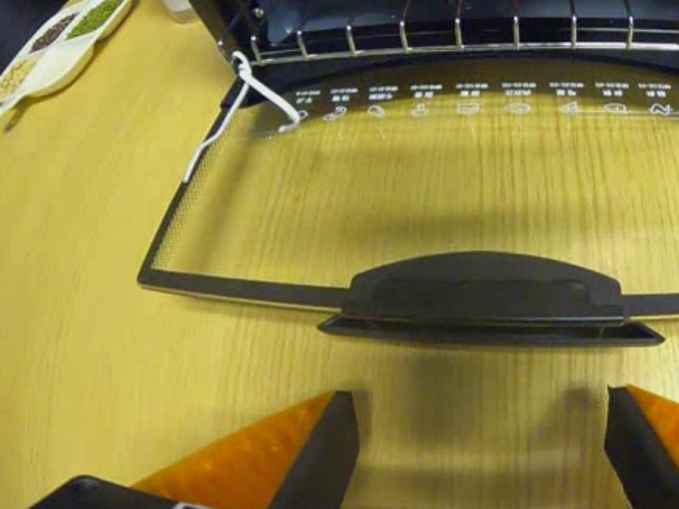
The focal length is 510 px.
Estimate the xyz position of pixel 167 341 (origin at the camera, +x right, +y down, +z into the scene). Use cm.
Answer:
(-8.1, 4.7, 22.5)

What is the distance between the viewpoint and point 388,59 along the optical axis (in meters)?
0.218

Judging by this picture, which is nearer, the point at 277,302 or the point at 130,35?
the point at 277,302

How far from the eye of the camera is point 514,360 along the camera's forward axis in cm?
17.1

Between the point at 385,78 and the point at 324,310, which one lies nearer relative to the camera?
the point at 324,310

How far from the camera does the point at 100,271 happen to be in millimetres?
260

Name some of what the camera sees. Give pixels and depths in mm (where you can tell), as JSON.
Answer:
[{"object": "wire rack", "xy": [505, 25]}, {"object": "round wooden table", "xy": [56, 347], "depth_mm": 251}, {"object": "black handle", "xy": [491, 299]}]

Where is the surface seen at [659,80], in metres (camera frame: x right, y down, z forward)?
(0.149, -0.095, 0.194)

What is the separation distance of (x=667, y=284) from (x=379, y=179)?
130 millimetres

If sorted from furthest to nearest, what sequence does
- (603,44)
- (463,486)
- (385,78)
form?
(385,78) → (603,44) → (463,486)

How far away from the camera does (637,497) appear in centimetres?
9.9

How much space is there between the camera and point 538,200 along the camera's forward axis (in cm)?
19.2

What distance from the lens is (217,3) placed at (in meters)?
0.211

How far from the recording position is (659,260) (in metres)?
0.163

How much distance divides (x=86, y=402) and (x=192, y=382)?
0.245ft

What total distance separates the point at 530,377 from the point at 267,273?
118 mm

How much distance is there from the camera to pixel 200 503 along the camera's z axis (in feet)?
0.314

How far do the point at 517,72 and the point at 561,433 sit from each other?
190 mm
